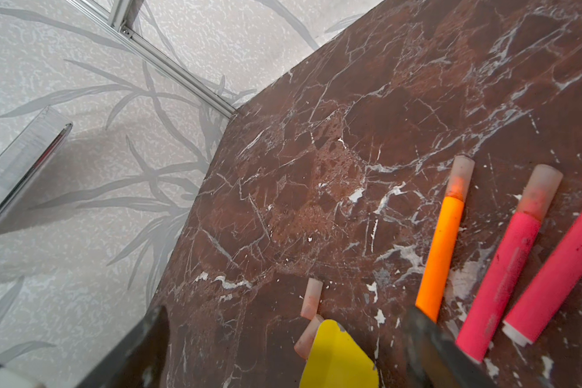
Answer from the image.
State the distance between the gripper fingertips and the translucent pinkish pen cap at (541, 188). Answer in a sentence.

The translucent pinkish pen cap at (541, 188) is located 20.5 cm from the end effector's fingertips.

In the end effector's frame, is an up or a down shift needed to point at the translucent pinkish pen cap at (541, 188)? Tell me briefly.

Shift down.

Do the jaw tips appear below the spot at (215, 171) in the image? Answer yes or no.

Yes.

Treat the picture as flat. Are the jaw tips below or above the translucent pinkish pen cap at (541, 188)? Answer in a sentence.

In the picture, the jaw tips are below the translucent pinkish pen cap at (541, 188).

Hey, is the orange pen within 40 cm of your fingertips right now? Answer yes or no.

yes

